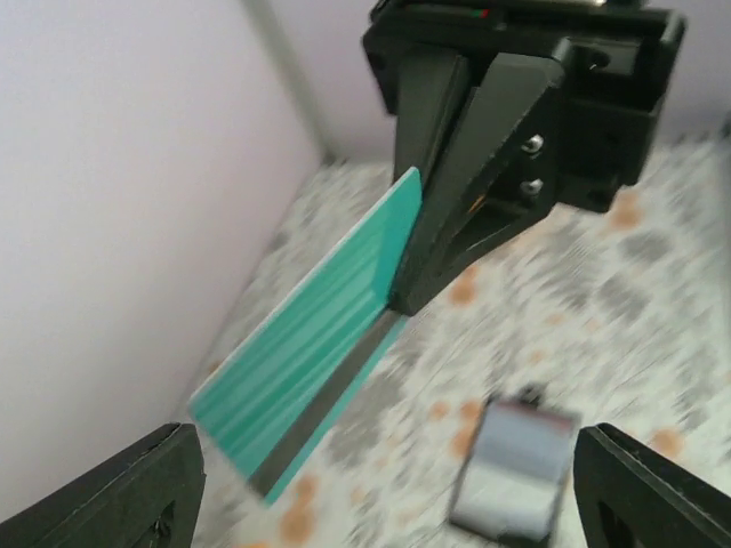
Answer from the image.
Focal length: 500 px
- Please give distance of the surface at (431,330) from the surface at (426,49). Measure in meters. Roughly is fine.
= 0.55
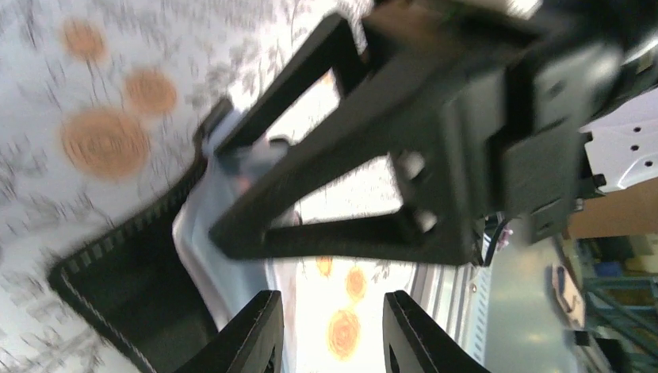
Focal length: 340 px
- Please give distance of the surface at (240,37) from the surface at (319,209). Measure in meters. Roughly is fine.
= 0.14
